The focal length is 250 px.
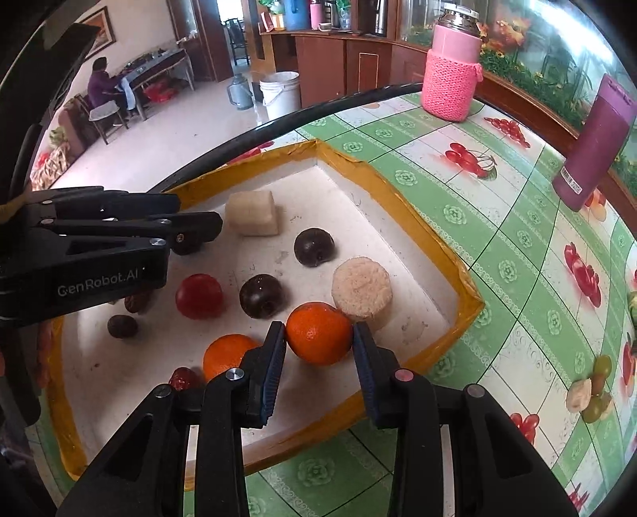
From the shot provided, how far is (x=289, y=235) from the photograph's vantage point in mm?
180

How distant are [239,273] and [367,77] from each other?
1365 millimetres

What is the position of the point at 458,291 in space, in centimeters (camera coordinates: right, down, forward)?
(7.8, 1.4, 11.8)

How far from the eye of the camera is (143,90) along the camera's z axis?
221.5 cm

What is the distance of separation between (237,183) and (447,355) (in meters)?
0.21

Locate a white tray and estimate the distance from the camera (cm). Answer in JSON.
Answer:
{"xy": [402, 255], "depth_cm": 15.8}

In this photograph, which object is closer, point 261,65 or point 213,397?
point 213,397

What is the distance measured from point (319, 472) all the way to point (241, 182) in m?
0.22

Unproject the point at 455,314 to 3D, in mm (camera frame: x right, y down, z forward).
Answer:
(82, 29, 126)

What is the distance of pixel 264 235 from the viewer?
0.18 m

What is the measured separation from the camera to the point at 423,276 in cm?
14.5

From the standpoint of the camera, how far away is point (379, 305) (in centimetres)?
12.2

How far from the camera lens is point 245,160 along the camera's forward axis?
0.595ft

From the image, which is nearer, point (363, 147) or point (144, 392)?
point (144, 392)

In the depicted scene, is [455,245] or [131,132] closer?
[455,245]

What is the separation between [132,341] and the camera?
0.14 m

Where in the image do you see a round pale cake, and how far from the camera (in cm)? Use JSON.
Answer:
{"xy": [361, 292], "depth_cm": 12.6}

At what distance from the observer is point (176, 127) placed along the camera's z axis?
1.85 m

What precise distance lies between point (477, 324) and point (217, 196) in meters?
0.23
